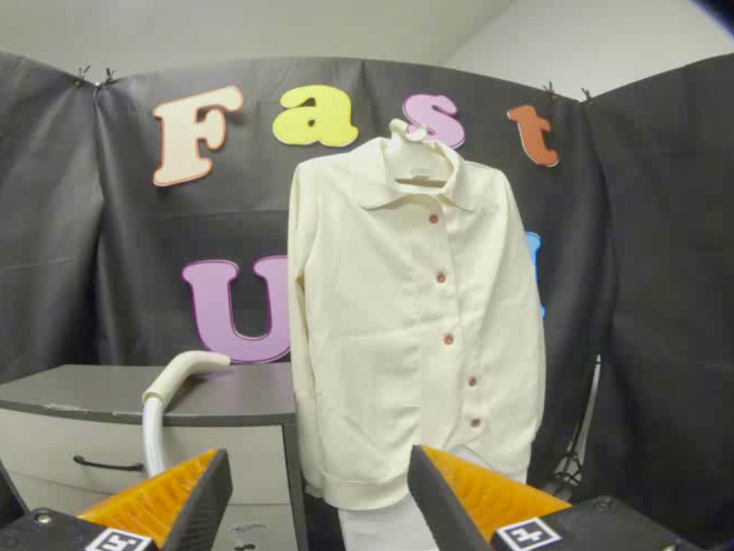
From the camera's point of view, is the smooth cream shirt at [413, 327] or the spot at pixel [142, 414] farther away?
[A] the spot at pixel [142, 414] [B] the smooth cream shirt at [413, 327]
[B]
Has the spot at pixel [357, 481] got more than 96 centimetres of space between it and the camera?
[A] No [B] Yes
[A]
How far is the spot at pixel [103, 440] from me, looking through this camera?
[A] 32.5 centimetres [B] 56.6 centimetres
[A]
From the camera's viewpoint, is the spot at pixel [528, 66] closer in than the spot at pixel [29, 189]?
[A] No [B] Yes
[A]
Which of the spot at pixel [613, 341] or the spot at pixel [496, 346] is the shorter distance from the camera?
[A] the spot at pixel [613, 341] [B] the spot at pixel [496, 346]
[B]
